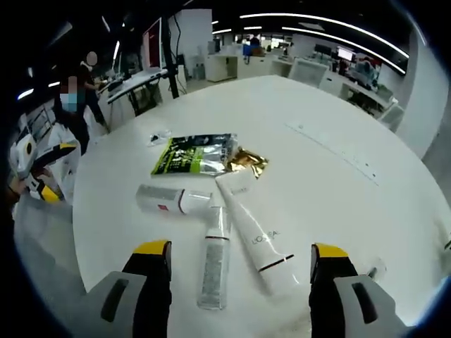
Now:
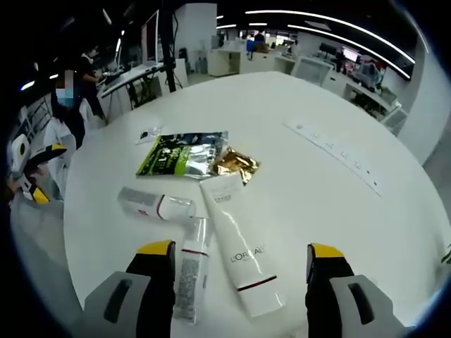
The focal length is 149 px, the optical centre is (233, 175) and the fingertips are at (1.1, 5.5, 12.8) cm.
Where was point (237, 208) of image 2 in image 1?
[253, 198]
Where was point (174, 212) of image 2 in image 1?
[194, 205]
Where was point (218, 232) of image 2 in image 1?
[237, 219]
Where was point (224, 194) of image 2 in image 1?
[240, 187]
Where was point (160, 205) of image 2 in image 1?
[181, 199]
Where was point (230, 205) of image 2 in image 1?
[247, 197]
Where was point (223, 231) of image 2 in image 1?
[242, 218]
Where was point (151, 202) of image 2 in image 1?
[172, 196]
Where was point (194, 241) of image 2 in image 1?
[216, 228]
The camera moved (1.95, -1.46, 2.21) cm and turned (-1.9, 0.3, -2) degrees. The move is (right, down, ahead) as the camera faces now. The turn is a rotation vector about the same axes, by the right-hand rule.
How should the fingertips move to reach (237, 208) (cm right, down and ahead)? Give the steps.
Same point in image 1: (253, 198)
Lens distortion: small
Corrected for the turn = (253, 198) rotated by (1.9, -0.3, 2) degrees = (251, 194)
Shift in x = 251 - 237 = 14 px
Pixels from centre = 251 - 233 = 18 px
Depth = (focal length × move right - pixels from centre × move ahead) / shift = (149 × 1.95 - 18 × 2.21) / 14 = (290.55 - 39.78) / 14 = 250.77 / 14 = 17.9 cm
Right of the camera = (x - centre x) × depth / focal length = (237 - 233) × 17.9 / 149 = 0.5 cm
Down from the camera = (y - centre y) × depth / focal length = (208 - 175) × 17.9 / 149 = 4.0 cm
From the fingertips = (right, down, depth) - fingertips = (0.5, 4.0, 17.9) - (1.1, 5.5, 12.8) = (-0.6, -1.5, 5.1) cm
If I closed now, would that point be between the fingertips? no
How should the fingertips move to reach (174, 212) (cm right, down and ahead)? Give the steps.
Same point in image 1: (194, 205)
Lens distortion: too large to triangulate
Depth ≈ 16.4 cm
Right of the camera ≈ -7.1 cm
Down from the camera ≈ 4.4 cm
From the fingertips = (right, down, depth) - fingertips = (-7.1, 4.4, 16.4) - (1.1, 5.5, 12.8) = (-8.2, -1.1, 3.6) cm
If I closed now, would that point be between the fingertips? no
